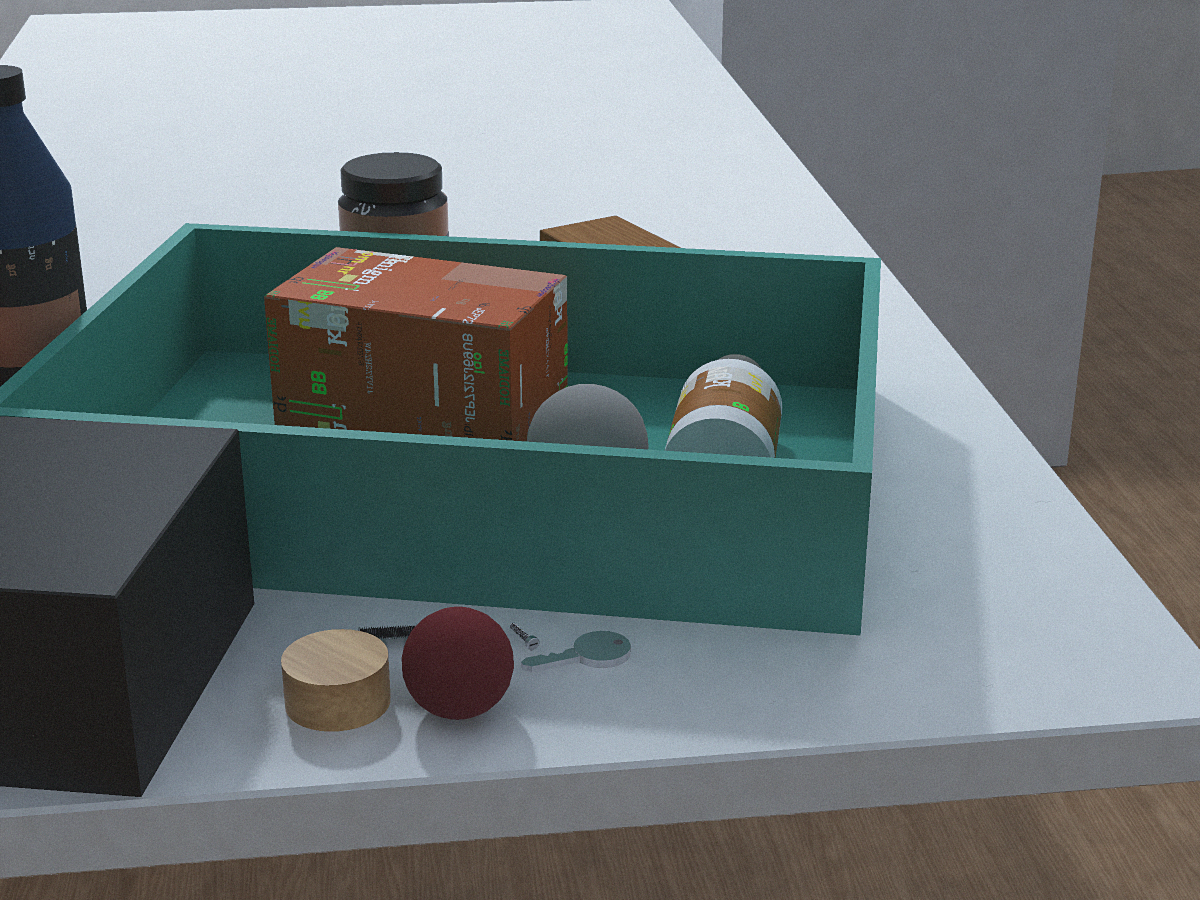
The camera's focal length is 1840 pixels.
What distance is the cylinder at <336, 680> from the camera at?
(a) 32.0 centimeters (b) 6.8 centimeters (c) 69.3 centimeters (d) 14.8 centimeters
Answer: c
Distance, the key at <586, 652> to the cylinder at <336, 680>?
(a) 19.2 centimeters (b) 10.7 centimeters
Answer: b
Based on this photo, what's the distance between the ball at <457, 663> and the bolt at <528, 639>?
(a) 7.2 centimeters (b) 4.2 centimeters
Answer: a
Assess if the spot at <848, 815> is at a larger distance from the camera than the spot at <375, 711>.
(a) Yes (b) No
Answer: a
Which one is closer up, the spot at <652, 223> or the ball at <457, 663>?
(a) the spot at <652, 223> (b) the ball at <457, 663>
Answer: b
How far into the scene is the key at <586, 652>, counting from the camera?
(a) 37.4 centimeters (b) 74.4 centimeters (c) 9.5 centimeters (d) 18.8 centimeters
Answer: b
